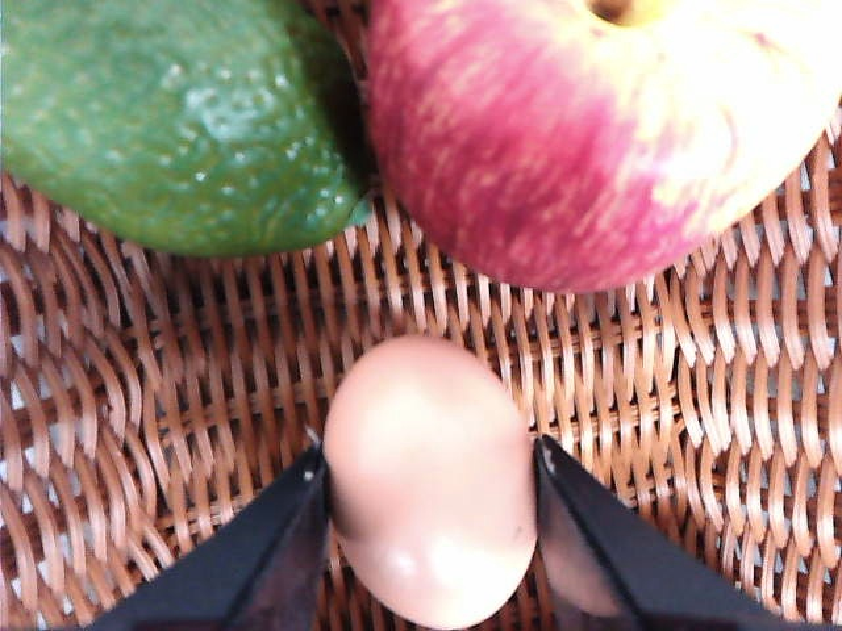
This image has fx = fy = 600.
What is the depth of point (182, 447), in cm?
13.9
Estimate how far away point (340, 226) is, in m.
0.111
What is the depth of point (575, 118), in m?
0.068
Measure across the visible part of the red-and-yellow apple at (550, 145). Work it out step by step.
Actual size ≈ 5.8 cm
Edge pixels: (375, 145), (811, 145)
Size in the image = 811 - 375 = 436 px
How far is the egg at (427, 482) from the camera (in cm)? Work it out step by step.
Actual size ≈ 3.8 cm
Edge pixels: (330, 493), (533, 471)
Size in the image = sqrt((533 - 330)^2 + (493 - 471)^2) = 204 px
Depth = focal length * actual size / size in the image = 600 * 3.8 / 204 = 11.2 cm
